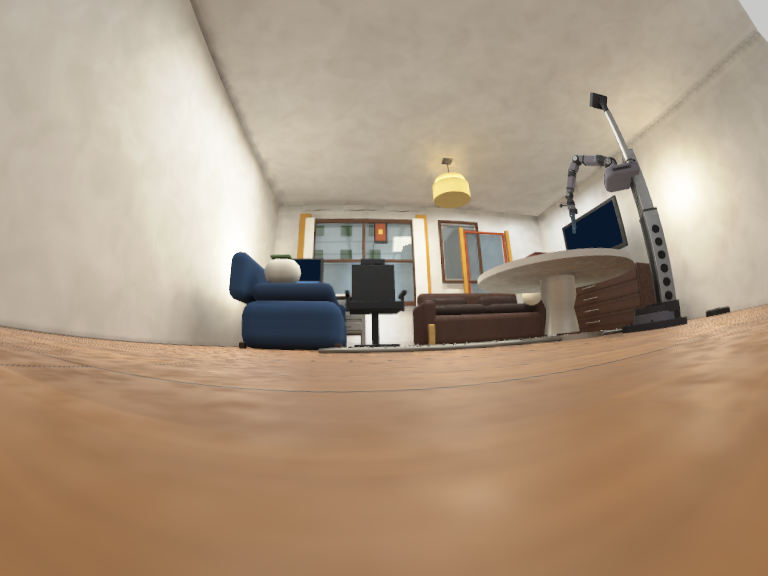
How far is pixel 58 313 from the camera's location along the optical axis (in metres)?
0.85

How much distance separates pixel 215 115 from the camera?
249.1 cm

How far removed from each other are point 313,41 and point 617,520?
131.32 inches

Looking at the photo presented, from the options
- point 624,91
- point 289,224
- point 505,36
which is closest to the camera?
point 505,36

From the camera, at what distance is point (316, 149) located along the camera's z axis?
3.99 meters

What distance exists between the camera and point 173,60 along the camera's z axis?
1.48 m

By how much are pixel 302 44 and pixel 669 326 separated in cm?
372.8

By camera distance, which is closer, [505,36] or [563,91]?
[505,36]

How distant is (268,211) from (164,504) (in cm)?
551.3

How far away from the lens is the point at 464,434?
0.11 m

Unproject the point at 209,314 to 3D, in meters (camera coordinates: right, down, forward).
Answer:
(-1.866, 0.283, 2.784)

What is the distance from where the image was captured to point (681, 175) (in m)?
2.34

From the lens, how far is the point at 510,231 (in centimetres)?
609.4

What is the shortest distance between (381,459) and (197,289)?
3057 millimetres

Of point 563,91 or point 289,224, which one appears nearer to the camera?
point 563,91

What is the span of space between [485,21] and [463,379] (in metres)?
3.18

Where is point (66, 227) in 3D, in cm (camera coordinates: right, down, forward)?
(-167.9, -32.0, 88.9)

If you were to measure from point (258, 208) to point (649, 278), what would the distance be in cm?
568.6

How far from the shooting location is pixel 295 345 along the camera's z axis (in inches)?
92.25

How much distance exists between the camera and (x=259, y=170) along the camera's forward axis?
425.8 cm

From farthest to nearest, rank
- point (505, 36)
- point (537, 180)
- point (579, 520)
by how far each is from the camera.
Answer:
point (537, 180) → point (505, 36) → point (579, 520)

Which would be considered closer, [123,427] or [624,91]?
[123,427]

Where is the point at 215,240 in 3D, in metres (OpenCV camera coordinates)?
(-1.882, -0.530, 2.913)
